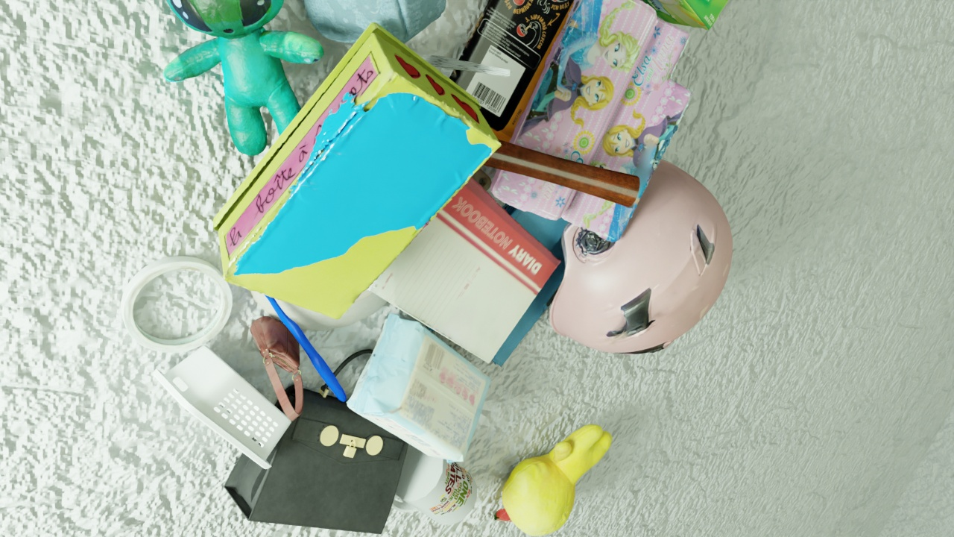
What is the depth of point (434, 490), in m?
0.838
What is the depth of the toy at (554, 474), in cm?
100.2
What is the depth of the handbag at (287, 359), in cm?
64.4
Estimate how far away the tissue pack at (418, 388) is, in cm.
77.8
